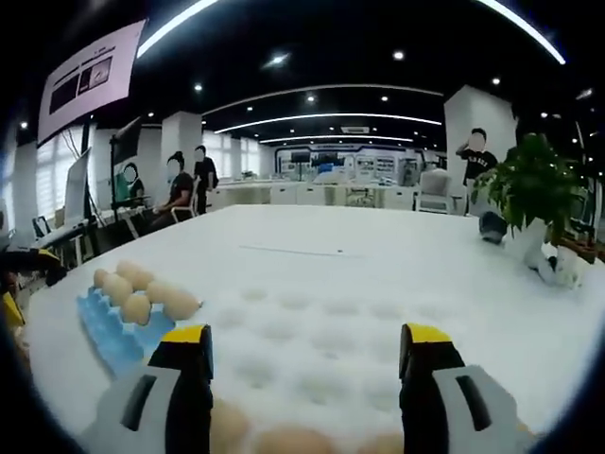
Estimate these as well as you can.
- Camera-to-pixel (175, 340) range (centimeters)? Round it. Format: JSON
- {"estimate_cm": 8}
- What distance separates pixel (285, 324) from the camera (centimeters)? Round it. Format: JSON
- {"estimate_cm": 19}
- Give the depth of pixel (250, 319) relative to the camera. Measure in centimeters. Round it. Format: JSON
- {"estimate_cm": 20}
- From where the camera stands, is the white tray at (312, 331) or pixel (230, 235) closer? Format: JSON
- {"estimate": "white tray at (312, 331)"}
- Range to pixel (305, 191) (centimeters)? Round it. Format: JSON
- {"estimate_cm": 265}
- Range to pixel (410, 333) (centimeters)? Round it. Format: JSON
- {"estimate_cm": 8}
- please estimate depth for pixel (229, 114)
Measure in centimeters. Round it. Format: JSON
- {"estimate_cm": 441}
